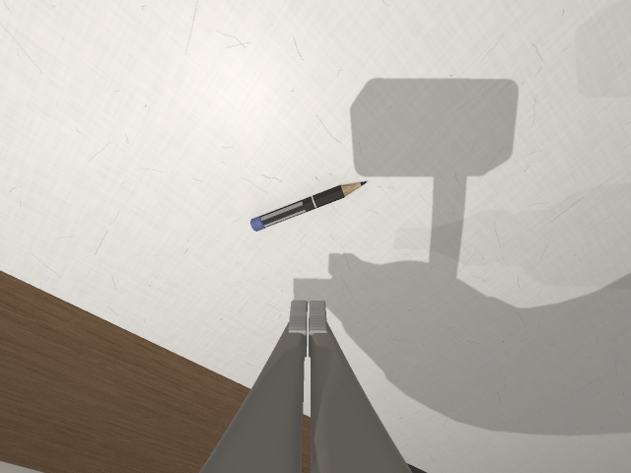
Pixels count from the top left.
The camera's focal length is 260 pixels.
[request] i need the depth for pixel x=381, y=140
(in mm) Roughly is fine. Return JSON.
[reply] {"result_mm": 184}
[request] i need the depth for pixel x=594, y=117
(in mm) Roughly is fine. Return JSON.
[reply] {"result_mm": 182}
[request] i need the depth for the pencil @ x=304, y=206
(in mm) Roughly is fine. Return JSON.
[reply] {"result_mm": 193}
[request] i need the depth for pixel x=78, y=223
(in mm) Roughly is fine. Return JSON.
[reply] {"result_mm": 203}
